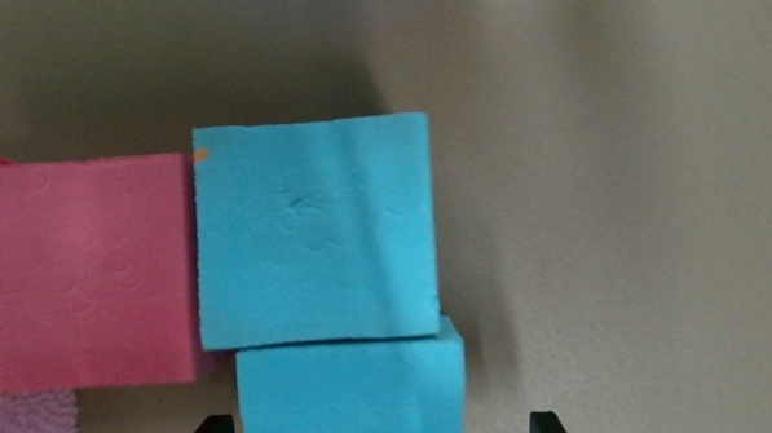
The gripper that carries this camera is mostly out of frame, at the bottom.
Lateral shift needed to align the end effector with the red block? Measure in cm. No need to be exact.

Looks like 7 centimeters to the left.

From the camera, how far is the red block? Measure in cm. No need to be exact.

The camera is 13 centimeters from the red block.

